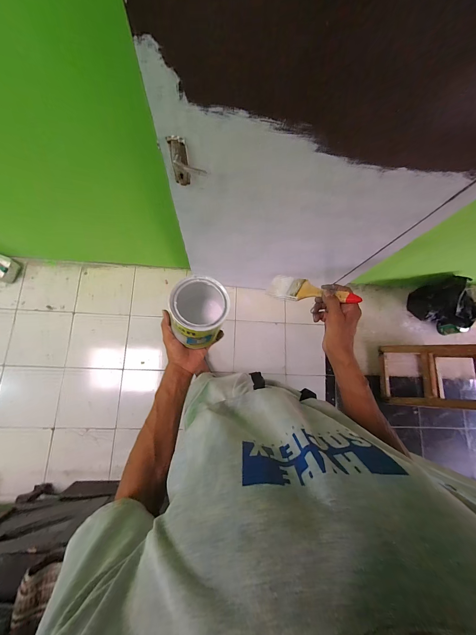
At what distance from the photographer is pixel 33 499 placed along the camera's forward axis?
1.159 metres

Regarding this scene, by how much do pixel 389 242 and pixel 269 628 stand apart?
109.8 cm

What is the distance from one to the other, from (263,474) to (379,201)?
0.784 meters

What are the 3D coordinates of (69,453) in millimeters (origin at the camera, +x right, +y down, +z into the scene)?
(-883, 715, 1311)

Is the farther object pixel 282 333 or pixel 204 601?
pixel 282 333

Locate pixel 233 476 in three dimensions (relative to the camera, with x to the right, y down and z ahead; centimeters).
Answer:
(-0.4, 14.2, 22.3)

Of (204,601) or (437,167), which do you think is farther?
(437,167)

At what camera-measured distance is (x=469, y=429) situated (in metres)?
1.581

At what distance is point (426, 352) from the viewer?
4.243 feet

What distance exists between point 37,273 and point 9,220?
1.362 ft

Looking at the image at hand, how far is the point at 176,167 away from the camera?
2.117 ft

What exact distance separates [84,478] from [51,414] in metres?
0.375

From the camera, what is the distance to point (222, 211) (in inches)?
32.16

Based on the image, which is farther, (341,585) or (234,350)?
(234,350)

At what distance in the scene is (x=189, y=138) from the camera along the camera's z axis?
573mm

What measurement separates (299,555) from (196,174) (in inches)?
29.78

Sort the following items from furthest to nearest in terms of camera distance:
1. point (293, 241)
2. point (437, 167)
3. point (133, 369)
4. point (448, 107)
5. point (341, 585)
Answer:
point (133, 369) > point (293, 241) > point (437, 167) > point (448, 107) > point (341, 585)

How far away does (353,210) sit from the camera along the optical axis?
771 millimetres

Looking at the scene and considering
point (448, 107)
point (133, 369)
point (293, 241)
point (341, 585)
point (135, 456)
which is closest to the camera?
point (341, 585)

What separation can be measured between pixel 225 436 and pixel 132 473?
197mm

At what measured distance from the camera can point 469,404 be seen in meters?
1.066

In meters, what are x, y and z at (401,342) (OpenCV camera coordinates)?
(1.130, 0.176, 1.724)

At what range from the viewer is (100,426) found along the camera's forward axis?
4.400 feet
